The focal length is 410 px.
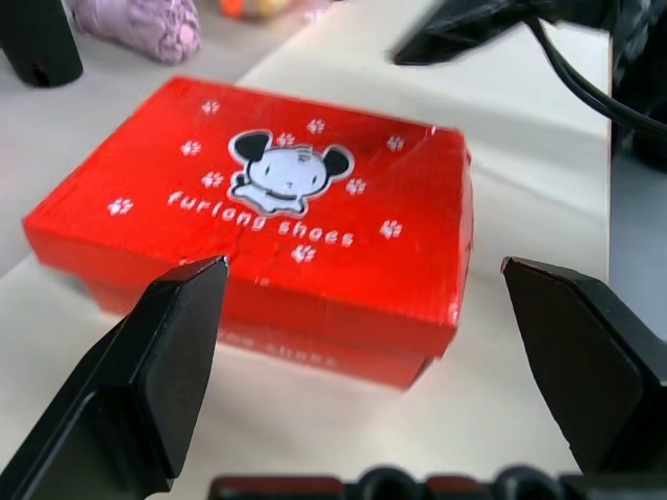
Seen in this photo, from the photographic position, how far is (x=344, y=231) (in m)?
0.18

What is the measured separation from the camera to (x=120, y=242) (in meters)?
0.17

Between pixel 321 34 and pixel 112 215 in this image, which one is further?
pixel 321 34

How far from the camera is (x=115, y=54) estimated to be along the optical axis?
40.8cm

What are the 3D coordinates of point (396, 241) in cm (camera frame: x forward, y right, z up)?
(18.3, 2.9, 0.4)

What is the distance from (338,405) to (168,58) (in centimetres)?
36.1

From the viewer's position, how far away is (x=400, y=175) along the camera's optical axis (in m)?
0.21

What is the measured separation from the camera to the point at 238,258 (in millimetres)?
170

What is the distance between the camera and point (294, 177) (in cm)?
20.5

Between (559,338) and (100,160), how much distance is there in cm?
21.0

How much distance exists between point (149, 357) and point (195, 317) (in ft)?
0.06

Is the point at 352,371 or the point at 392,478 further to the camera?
the point at 352,371

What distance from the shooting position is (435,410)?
0.719 feet

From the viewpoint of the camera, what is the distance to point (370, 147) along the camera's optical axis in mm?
225

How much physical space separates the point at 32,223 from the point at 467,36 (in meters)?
0.21

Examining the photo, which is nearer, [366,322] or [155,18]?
[366,322]

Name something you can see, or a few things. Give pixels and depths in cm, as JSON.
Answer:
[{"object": "shoebox", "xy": [271, 209], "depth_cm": 18.9}]

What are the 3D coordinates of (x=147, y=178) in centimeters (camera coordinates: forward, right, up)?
(19.6, -8.9, 3.4)
